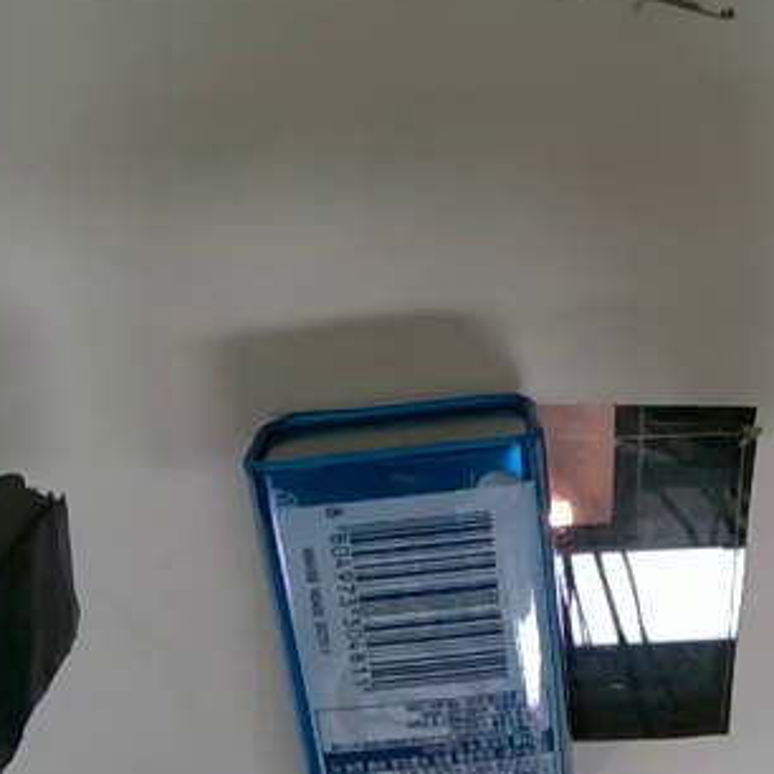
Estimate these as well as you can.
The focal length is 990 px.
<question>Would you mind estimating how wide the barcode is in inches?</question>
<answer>0.7 inches</answer>
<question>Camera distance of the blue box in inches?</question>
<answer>4.9 inches</answer>
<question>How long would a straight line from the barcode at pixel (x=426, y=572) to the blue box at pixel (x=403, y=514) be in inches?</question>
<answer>0.3 inches</answer>
